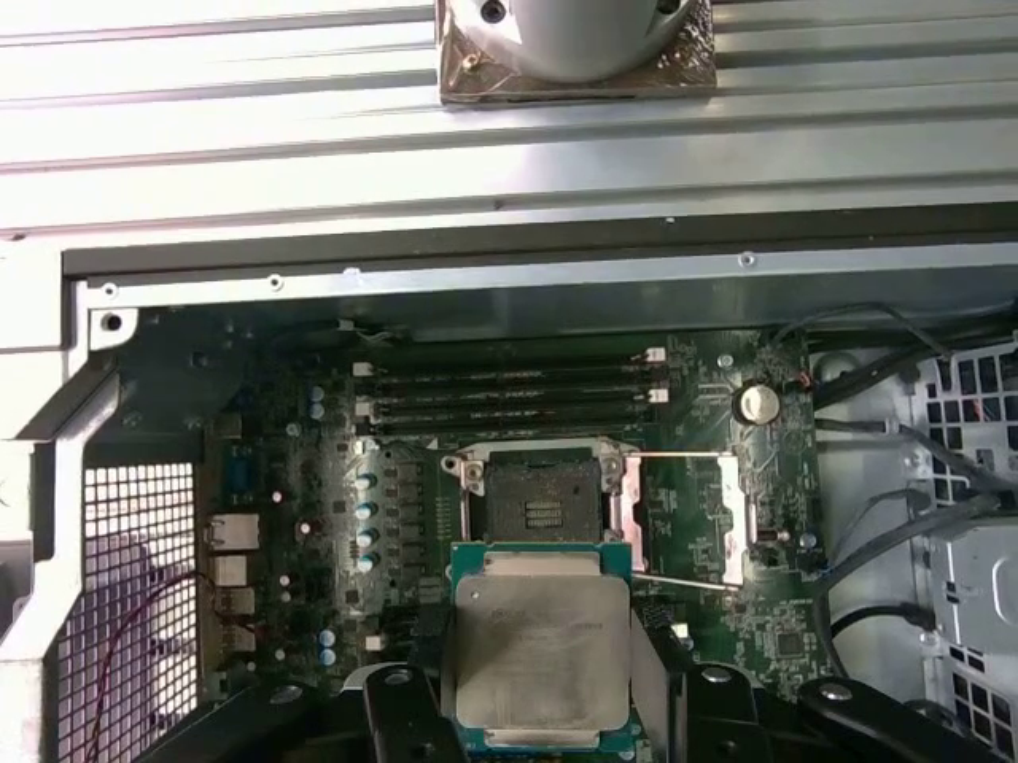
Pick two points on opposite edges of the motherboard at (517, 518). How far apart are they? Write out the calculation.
True size ≈ 30.3 cm
Opposite edges: (206, 525), (819, 512)
Size in the image = √((819 - 206)² + (525 - 512)²) = 613 px
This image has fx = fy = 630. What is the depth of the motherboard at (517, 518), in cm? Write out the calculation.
Distance = focal length × true size / size in the image = 630 × 30.3 / 613 = 31.1 cm
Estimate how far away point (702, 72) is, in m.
0.35
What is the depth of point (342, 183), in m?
0.36
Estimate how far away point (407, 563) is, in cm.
31.9
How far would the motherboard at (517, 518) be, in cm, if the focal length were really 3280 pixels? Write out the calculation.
Distance = focal length × true size / size in the image = 3280 × 30.3 / 613 = 162.1 cm
